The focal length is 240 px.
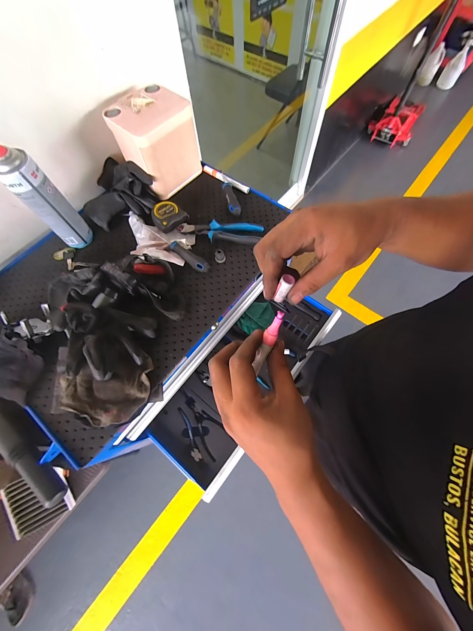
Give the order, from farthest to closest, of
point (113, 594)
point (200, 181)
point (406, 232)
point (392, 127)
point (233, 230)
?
point (392, 127), point (113, 594), point (200, 181), point (233, 230), point (406, 232)

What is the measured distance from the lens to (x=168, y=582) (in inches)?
39.77

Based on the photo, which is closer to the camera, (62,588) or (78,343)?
(78,343)

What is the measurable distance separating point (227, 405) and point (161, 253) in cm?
39.4

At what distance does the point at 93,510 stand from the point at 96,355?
1217 mm

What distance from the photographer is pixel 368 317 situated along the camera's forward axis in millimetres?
1460

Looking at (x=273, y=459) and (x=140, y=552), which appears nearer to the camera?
(x=273, y=459)

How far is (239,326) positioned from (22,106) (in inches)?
25.54

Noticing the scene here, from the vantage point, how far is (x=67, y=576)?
102.7cm

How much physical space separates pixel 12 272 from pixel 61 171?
26.0 cm

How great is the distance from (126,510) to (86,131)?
1503 mm

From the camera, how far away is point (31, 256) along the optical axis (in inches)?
22.22

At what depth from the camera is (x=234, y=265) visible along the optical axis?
53.1 cm

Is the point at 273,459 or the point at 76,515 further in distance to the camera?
the point at 76,515

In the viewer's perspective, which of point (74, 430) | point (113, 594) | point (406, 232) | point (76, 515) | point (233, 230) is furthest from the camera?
point (76, 515)

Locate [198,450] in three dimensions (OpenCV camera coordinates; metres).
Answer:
(-0.098, 0.343, 0.608)

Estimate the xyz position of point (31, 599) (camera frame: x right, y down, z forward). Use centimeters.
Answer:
(-83.4, 115.4, 97.5)

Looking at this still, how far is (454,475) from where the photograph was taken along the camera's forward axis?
6.80 inches

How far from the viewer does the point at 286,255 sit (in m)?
0.234

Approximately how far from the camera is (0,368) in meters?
0.440

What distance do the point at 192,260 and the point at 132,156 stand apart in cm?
29.0

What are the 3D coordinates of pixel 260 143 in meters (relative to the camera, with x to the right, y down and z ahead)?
(0.205, -1.477, 2.058)

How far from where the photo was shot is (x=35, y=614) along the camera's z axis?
95.1 cm
